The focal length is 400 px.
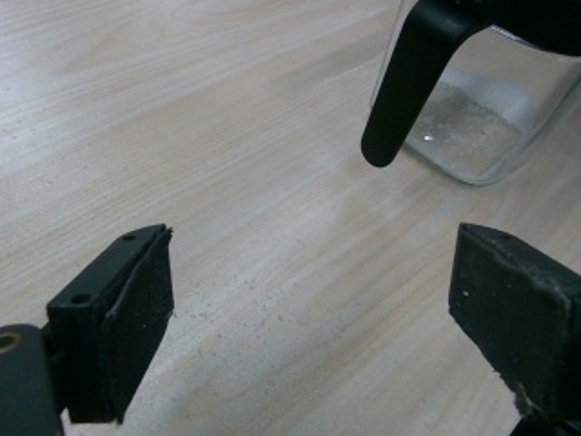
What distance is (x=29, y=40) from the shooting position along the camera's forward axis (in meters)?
0.206

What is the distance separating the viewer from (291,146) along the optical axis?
18.0 centimetres

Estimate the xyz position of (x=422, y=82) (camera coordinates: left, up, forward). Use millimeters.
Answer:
(-41, 42, 123)

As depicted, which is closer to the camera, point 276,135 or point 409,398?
point 409,398

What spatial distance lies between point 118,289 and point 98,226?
0.286 feet

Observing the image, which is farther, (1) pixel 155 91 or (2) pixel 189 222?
(1) pixel 155 91

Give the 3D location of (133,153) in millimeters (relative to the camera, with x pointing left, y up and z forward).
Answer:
(67, 28, 167)

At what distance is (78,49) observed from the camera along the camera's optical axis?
20.6 cm

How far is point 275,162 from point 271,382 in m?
0.091

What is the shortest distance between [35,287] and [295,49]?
0.178 m

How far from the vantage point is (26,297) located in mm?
127

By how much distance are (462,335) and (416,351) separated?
0.018 meters

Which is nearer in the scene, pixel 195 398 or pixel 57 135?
pixel 195 398

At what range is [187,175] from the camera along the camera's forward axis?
0.164 m

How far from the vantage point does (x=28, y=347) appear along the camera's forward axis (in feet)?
0.191

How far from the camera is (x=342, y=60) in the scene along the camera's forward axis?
0.224m

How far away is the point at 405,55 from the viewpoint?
4.80 inches
